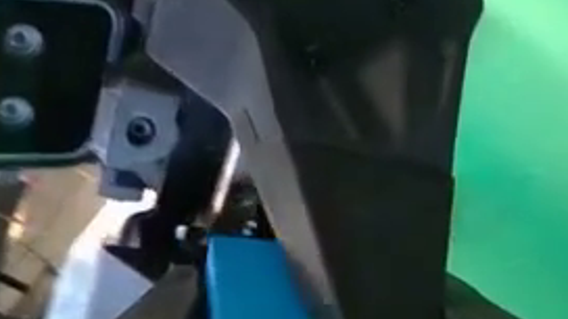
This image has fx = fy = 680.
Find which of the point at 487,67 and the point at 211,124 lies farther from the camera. point at 487,67
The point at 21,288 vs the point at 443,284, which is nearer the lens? point at 443,284
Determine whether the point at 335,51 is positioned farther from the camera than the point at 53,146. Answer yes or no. no
